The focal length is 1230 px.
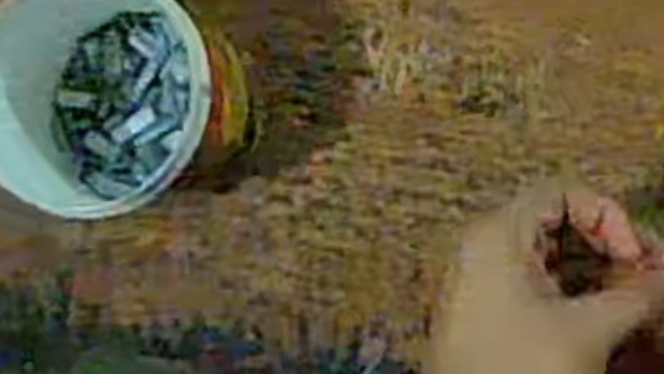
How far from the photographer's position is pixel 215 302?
680 mm

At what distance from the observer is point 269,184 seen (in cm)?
68.3

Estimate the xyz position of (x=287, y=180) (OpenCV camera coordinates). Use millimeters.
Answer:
(-24, -4, 683)

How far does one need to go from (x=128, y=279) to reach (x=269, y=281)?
0.07 meters

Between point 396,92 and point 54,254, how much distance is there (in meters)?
0.21

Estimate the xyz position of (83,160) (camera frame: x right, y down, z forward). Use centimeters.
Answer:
(-12.6, -1.4, 64.8)

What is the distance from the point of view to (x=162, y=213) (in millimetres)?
688

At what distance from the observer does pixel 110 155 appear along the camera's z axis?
25.57 inches

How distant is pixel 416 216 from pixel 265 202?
0.08m

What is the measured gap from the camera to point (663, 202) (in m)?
0.63

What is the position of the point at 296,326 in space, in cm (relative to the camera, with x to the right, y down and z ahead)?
(-1.9, 7.5, 67.5)

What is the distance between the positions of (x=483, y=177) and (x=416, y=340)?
9.5 centimetres

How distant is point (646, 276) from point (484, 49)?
223 millimetres

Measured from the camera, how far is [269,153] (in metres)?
0.68

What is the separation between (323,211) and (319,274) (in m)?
0.03

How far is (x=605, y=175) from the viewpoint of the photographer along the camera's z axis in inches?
25.71

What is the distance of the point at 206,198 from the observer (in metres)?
0.69

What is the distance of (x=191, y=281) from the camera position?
2.240 ft
